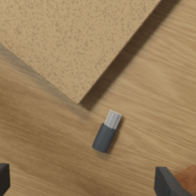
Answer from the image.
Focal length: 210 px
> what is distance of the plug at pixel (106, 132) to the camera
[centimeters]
19.4 centimeters
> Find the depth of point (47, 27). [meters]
0.179 meters
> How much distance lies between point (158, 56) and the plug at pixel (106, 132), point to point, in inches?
3.4 inches
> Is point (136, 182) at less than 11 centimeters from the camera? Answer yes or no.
no
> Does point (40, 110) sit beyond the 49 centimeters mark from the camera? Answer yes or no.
no
